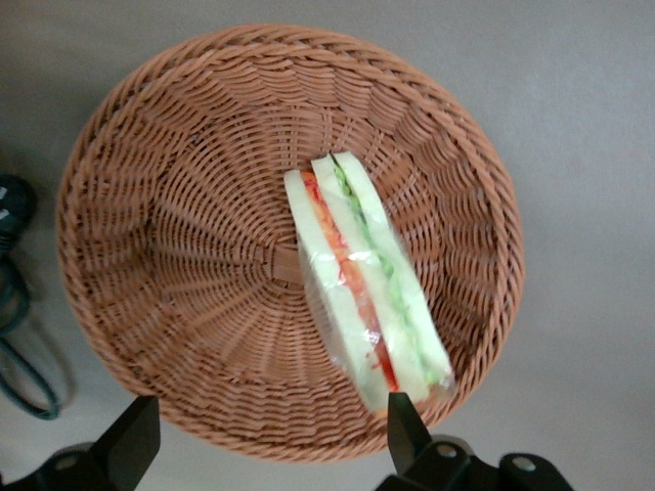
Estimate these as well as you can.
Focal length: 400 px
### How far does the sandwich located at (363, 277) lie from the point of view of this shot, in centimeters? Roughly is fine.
22

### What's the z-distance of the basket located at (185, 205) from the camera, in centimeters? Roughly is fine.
27

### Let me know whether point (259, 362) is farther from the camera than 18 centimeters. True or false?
True

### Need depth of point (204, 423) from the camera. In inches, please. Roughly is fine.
11

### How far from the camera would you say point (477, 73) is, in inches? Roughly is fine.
10

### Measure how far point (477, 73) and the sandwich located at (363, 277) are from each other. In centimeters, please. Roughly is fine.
15

